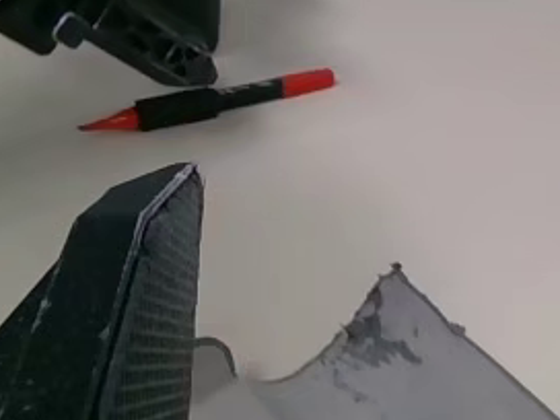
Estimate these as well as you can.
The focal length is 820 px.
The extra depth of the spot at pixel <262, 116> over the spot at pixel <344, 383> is 153 millimetres.
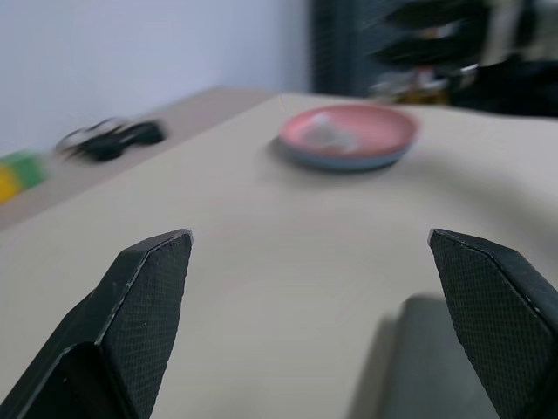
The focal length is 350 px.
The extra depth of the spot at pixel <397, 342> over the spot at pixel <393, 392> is 28 millimetres.
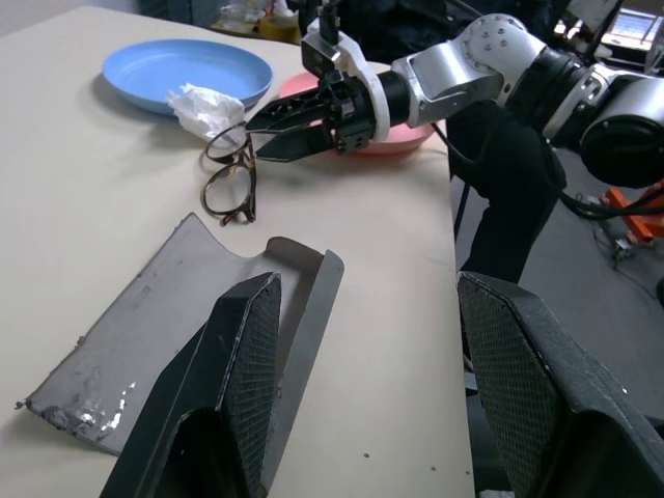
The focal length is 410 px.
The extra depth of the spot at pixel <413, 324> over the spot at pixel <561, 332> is 219 millimetres.
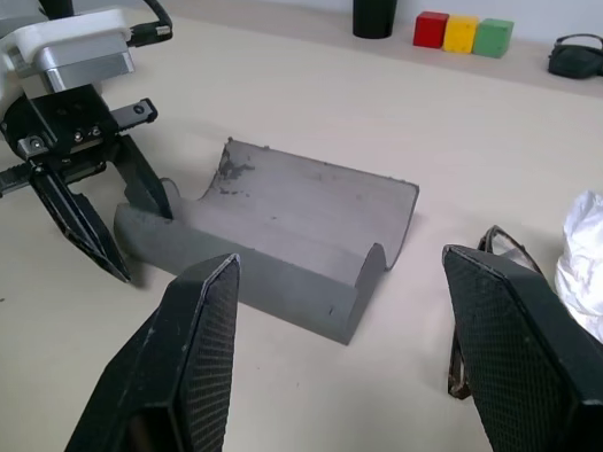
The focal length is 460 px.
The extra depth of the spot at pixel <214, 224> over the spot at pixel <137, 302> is 45 millimetres.
